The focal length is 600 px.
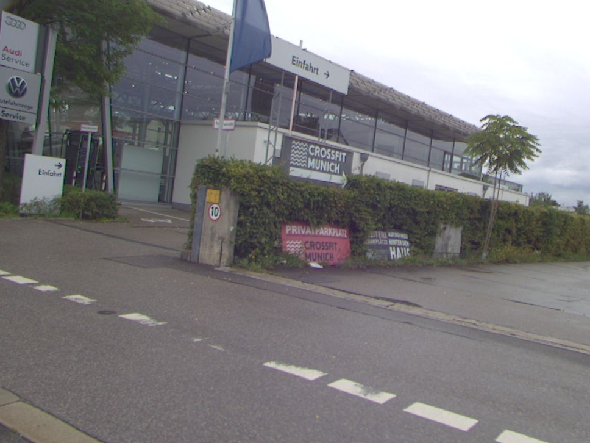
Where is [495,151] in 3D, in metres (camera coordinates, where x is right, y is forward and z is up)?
(5.92, 17.25, 1.99)

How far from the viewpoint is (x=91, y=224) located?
15.8m

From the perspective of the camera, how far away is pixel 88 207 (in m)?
16.6

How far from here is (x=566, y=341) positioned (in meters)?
6.62

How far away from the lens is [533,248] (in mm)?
22682

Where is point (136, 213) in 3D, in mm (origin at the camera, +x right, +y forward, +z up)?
(-4950, 19634, 237)

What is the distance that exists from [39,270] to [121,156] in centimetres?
1907

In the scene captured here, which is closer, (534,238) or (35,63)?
(35,63)

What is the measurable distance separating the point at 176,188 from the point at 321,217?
1384 centimetres

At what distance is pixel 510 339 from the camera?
21.3 feet

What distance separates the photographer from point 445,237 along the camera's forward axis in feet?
54.0

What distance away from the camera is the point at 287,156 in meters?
11.2

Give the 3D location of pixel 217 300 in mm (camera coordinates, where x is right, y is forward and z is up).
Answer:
(-935, 7552, -933)

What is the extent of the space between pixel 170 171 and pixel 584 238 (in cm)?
1876

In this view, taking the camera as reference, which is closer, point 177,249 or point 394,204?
point 177,249

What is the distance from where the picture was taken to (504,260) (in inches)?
742

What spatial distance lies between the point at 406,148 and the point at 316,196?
117ft

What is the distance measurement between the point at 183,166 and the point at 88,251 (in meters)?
13.8

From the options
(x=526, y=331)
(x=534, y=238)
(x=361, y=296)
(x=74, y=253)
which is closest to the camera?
(x=526, y=331)

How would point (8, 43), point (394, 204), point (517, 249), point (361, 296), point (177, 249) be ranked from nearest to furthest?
point (361, 296) < point (177, 249) < point (394, 204) < point (8, 43) < point (517, 249)

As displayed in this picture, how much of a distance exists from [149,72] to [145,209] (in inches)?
484

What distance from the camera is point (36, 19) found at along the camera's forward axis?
17337mm

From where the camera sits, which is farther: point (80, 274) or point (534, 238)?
point (534, 238)
